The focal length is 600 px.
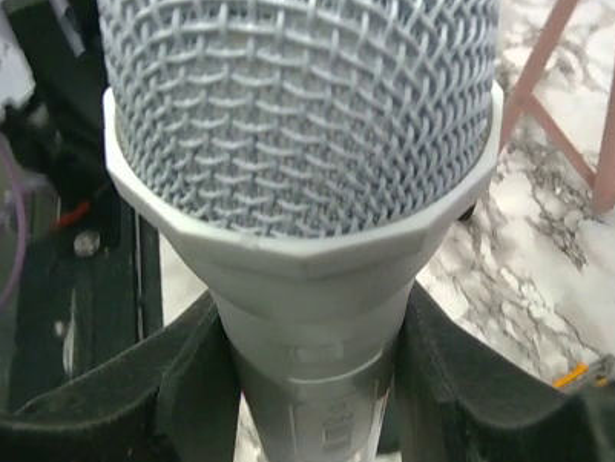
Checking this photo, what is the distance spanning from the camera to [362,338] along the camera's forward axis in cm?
9.7

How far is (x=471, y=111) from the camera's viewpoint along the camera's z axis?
0.070 meters

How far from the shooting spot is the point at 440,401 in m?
0.071

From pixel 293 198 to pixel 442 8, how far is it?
2.5 cm

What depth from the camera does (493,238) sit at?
0.549m

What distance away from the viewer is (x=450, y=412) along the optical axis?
66mm

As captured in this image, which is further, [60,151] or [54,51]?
[60,151]

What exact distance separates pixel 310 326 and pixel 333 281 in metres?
0.015

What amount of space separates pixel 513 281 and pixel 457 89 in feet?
1.587

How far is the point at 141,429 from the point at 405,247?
0.037 meters

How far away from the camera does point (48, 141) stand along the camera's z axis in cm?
61.1

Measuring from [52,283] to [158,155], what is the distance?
0.635 meters

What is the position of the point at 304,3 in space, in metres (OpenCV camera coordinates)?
(0.000, -0.021, 0.055)

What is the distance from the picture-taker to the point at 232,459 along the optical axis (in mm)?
108

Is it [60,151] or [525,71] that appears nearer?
[525,71]

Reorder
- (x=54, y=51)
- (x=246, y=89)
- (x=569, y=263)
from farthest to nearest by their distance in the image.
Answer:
(x=569, y=263) > (x=54, y=51) > (x=246, y=89)

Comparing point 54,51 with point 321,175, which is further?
point 54,51

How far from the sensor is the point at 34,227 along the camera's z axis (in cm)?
71.1

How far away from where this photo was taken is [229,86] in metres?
0.061

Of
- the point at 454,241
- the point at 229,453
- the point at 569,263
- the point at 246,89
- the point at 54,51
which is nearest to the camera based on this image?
the point at 246,89

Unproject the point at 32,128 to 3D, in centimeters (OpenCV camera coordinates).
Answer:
(-26.7, -10.1, 59.9)

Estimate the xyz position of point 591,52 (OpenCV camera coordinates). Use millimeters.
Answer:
(327, -205, 662)

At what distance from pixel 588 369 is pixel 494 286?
106 mm
